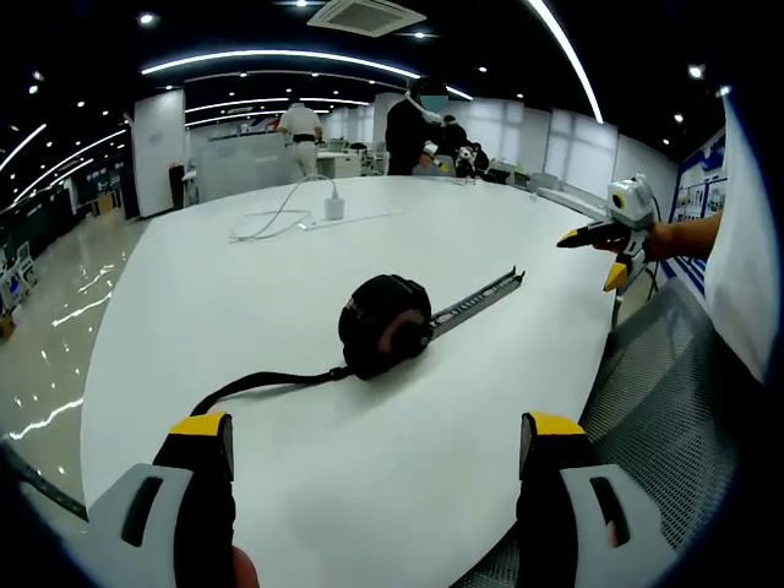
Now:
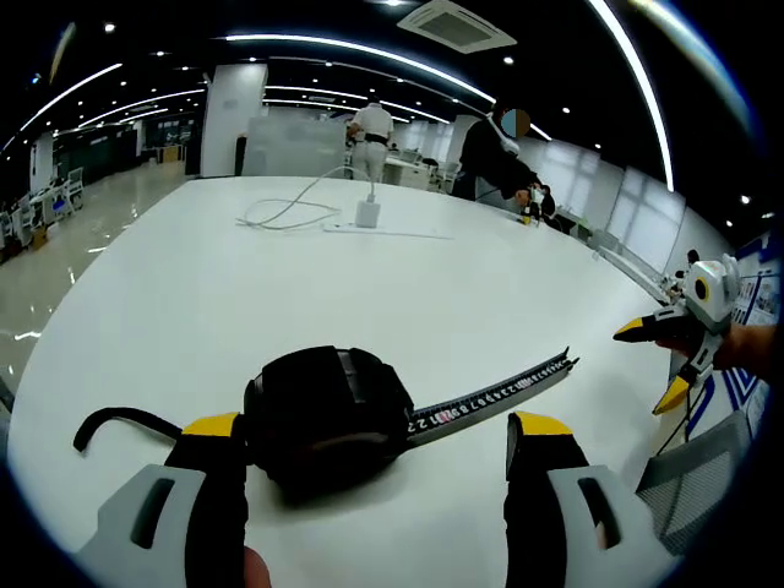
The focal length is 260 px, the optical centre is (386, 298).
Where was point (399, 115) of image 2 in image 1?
[319, 108]
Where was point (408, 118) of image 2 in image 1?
[328, 108]
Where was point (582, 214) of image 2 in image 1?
[517, 162]
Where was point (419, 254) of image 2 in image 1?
[384, 230]
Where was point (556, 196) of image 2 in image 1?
[488, 151]
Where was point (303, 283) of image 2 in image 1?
[313, 269]
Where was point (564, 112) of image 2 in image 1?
[481, 71]
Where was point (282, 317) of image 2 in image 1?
[313, 293]
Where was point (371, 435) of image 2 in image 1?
[416, 316]
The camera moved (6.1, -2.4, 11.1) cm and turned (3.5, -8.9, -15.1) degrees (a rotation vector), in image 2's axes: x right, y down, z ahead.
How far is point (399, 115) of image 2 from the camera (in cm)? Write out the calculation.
Same point in image 1: (319, 108)
Lens distortion: too large to triangulate
Depth by eye: about 538.9 cm
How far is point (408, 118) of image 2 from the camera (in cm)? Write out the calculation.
Same point in image 1: (328, 108)
Lens distortion: too large to triangulate
Depth by eye: about 542.2 cm
